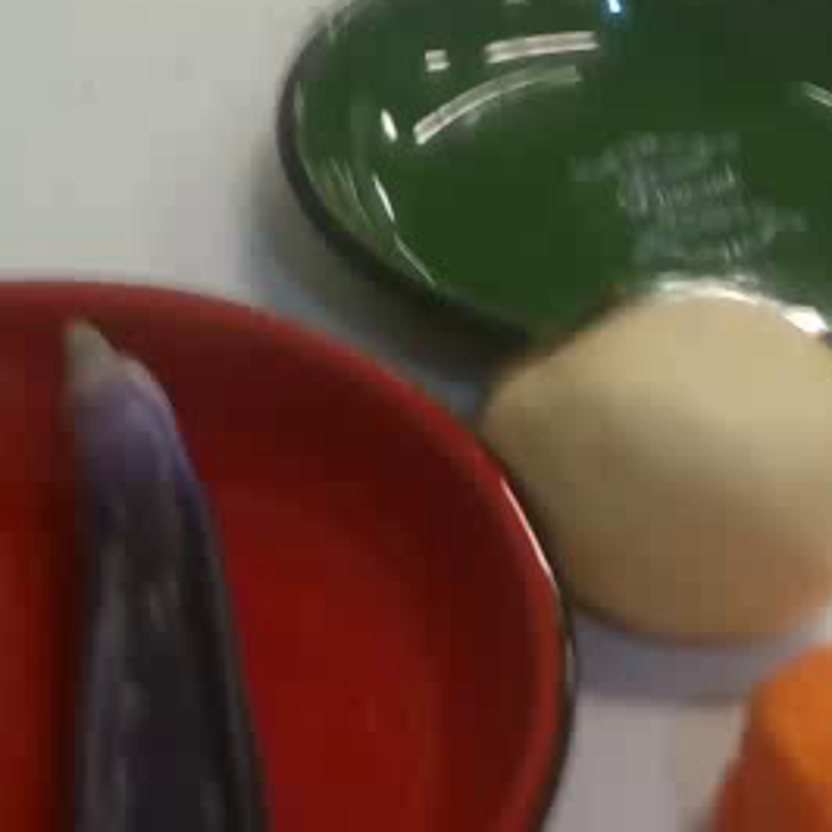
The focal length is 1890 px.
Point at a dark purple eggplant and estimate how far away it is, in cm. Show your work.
Pixel: (167, 783)
Opposite edges: (78, 718), (247, 715)
Size in the image = sqrt((247 - 78)^2 + (718 - 715)^2) = 169 px
True size ≈ 3.3 cm
Distance = focal length * true size / size in the image = 1890 * 3.3 / 169 = 36.9 cm
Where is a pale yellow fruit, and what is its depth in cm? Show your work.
Pixel: (695, 448)
Opposite edges: (623, 311), (793, 624)
Size in the image = sqrt((793 - 623)^2 + (624 - 311)^2) = 356 px
True size ≈ 7.9 cm
Distance = focal length * true size / size in the image = 1890 * 7.9 / 356 = 41.9 cm
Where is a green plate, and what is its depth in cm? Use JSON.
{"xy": [548, 126], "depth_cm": 57.6}
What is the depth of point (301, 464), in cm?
45.2
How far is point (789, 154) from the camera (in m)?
0.571
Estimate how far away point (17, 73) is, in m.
0.593
